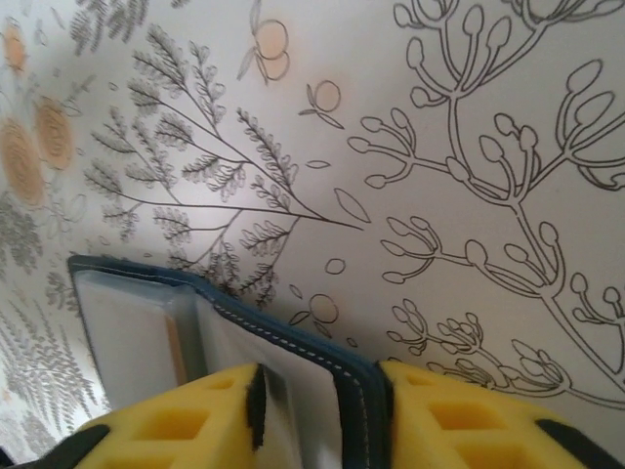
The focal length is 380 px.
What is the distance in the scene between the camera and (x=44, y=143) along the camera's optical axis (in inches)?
6.46

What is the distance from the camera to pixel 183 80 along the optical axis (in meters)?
0.11

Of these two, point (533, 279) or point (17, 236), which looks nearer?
point (533, 279)

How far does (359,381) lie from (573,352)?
0.140 feet

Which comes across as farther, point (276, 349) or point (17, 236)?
point (17, 236)

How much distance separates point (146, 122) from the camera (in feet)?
0.41

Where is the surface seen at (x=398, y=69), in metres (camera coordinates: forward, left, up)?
(0.077, -0.017, 0.033)

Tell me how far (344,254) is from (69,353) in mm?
198

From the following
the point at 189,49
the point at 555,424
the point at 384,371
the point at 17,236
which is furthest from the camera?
the point at 17,236

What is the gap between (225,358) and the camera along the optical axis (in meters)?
0.12

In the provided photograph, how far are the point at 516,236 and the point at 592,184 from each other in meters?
0.01

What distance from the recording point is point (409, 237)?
0.282ft

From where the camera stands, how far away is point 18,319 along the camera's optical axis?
0.25 m

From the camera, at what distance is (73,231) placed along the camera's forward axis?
172mm

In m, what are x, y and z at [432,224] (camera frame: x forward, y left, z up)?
(0.082, -0.025, 0.002)

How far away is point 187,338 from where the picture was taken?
0.403 ft

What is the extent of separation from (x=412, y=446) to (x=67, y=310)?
201 mm

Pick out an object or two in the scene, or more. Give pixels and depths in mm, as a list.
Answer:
- card holder [127,322]: 138 mm
